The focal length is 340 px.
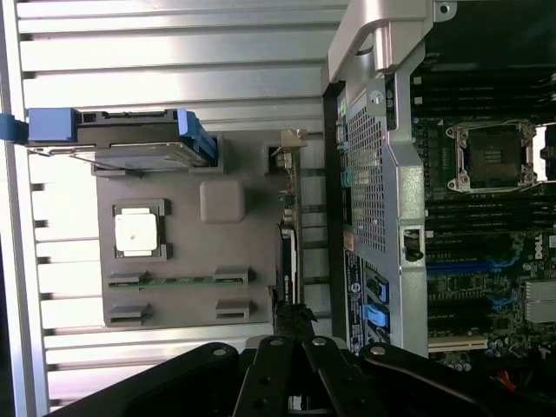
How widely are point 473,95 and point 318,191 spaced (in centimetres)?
19.2

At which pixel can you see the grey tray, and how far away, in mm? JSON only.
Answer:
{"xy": [191, 252], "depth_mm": 369}

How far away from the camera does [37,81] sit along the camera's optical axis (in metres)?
0.368

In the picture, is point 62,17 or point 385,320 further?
point 62,17

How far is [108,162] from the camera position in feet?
0.931

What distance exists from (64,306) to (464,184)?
453 millimetres

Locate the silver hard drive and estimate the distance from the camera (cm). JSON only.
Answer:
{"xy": [131, 144], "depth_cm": 21.8}

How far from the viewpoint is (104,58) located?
1.205 ft

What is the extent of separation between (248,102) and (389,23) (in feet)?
0.626

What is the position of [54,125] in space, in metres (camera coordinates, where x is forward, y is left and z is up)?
(0.210, 0.139, 0.054)

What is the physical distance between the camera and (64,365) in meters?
0.376

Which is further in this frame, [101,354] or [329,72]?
[101,354]

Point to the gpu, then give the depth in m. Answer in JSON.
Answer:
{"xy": [290, 239], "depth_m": 0.298}

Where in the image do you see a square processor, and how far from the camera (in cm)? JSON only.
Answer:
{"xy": [136, 232], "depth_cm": 35.2}

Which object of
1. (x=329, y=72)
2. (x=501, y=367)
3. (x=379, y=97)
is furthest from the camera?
(x=501, y=367)

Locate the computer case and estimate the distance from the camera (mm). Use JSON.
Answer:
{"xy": [369, 174], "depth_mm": 268}

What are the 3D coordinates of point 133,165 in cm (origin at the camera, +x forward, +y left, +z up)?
(31.0, 13.1, 4.3)

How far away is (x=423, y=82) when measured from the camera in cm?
35.5

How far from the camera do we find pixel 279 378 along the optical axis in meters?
0.085

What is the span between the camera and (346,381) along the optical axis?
8.4 cm

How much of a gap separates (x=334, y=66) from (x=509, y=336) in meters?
0.343

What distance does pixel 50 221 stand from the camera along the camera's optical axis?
37.1 cm

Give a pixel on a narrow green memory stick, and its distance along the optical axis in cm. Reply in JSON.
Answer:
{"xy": [177, 280], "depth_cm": 35.7}
